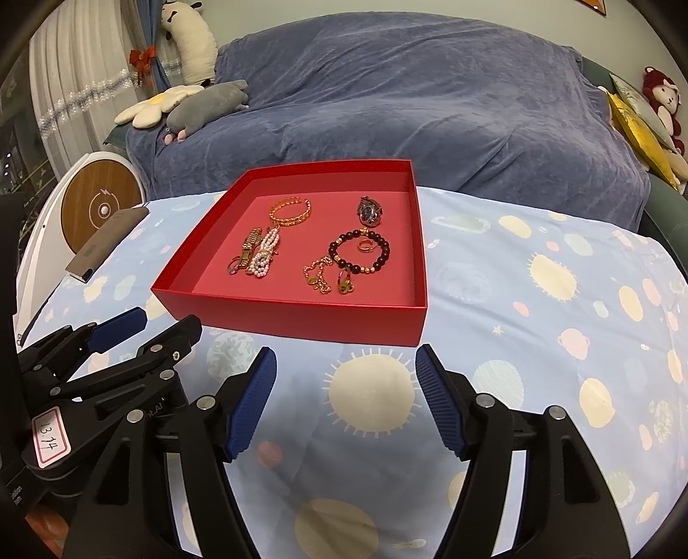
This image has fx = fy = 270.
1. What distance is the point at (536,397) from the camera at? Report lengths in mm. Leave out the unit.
146
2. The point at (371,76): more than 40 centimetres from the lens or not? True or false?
True.
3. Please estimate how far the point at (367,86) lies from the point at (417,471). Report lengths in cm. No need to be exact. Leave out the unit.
117
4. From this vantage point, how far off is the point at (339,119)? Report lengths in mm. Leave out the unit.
706
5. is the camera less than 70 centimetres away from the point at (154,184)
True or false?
False.
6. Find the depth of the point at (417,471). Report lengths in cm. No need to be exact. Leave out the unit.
13
